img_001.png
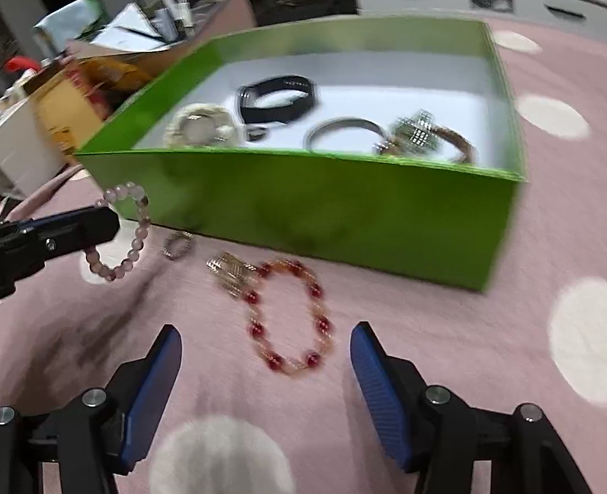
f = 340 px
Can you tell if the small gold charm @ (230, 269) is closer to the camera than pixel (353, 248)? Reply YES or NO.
NO

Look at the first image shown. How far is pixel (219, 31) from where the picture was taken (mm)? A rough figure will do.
422 millimetres

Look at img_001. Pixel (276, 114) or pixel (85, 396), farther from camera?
pixel (276, 114)

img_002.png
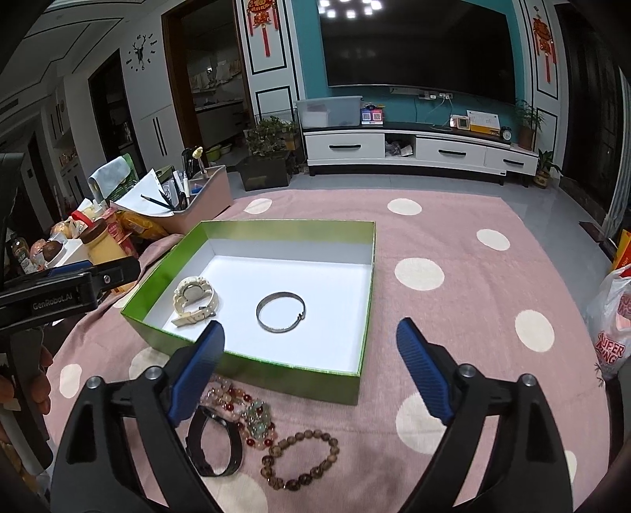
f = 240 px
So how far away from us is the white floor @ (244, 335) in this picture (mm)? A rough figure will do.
271 millimetres

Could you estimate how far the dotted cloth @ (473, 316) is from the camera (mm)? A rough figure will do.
244 millimetres

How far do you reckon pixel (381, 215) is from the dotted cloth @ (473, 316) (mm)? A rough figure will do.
264 millimetres

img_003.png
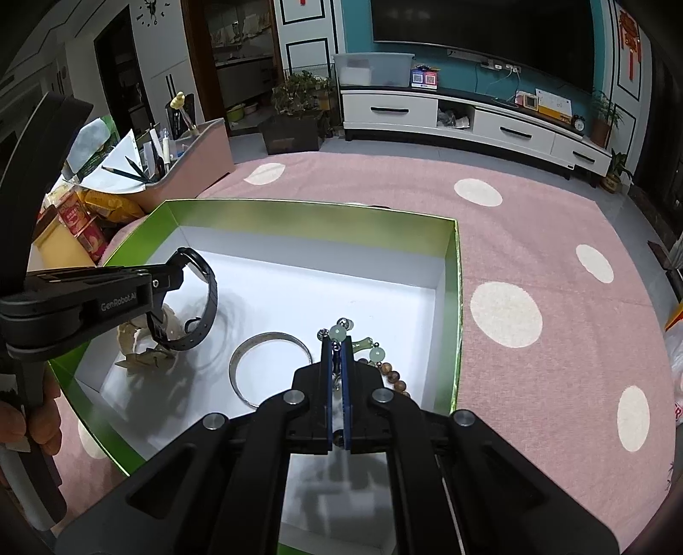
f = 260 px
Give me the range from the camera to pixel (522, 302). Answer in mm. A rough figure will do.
193 millimetres

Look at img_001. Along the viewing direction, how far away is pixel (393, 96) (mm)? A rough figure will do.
276 millimetres

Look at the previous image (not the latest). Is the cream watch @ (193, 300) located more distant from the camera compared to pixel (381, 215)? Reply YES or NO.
NO

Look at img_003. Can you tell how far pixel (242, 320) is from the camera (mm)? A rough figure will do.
206 millimetres

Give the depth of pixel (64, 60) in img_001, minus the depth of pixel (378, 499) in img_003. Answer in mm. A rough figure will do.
229 millimetres

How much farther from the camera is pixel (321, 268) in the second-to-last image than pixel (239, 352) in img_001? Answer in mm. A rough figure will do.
186 millimetres

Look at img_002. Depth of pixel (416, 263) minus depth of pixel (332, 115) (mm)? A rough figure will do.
-1233 millimetres

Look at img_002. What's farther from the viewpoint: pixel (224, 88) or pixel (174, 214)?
pixel (224, 88)

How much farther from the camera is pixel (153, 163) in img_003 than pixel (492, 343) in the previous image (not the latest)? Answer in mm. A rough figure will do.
106 millimetres

